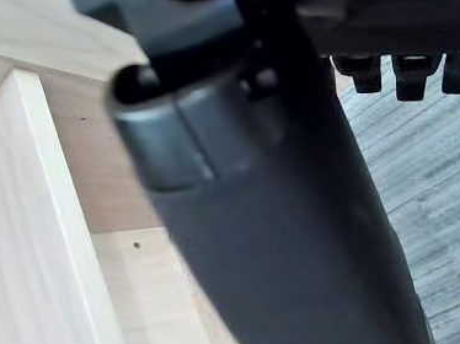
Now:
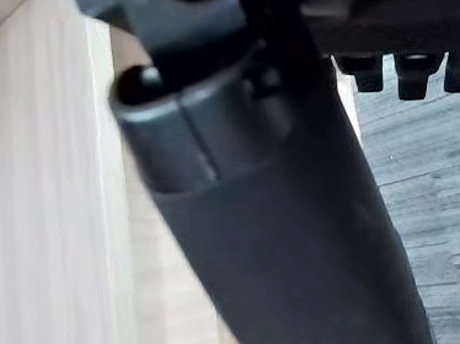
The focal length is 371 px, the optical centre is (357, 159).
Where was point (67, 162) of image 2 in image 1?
[40, 299]
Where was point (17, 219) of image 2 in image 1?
out of view
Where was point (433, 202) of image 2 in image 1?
[426, 225]
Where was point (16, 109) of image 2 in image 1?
out of view
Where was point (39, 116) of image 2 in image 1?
[0, 257]
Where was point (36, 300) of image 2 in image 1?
out of view
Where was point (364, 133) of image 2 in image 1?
hidden
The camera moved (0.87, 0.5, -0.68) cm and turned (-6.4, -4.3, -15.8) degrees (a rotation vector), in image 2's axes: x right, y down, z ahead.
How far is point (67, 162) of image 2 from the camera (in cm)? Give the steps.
In image 1: (40, 299)
Lens distortion: small
Corrected for the turn = (40, 299) rotated by (6.4, 4.3, 15.8) degrees = (73, 168)
Disparity in x = 73 - 67 = 6 px, too small to triangulate
Estimated depth: about 29.7 cm
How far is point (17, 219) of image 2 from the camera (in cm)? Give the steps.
In image 1: out of view, so can't triangulate
Estimated depth: about 32.7 cm
